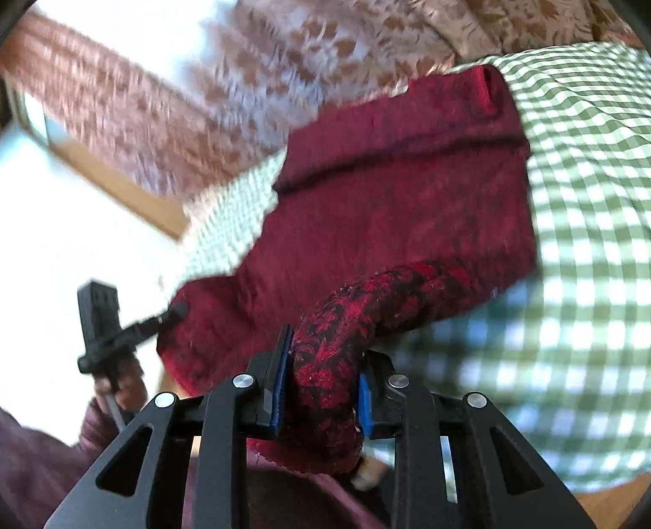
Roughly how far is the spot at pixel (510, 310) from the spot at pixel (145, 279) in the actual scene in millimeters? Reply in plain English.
It comes to 2054 millimetres.
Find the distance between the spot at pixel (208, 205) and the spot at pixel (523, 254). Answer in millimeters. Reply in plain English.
It comes to 1121 millimetres.
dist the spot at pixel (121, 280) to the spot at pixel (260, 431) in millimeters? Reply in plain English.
Estimated: 1998 millimetres.
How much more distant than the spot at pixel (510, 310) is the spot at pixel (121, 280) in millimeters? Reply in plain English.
By about 1302 millimetres.
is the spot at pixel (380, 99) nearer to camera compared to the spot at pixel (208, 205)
yep
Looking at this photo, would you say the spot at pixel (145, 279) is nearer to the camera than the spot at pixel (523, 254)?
nope
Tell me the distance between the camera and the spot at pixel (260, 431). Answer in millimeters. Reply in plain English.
It's 61 millimetres away.
